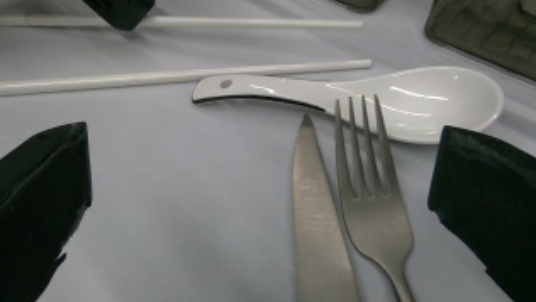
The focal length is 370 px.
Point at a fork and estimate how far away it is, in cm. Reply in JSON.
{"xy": [370, 195], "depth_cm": 14.6}
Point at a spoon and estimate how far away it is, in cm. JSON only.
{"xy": [438, 95], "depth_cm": 16.0}
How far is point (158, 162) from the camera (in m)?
0.172
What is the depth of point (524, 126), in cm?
15.7
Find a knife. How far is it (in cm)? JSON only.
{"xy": [326, 282], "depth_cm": 12.9}
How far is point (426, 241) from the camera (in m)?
0.133
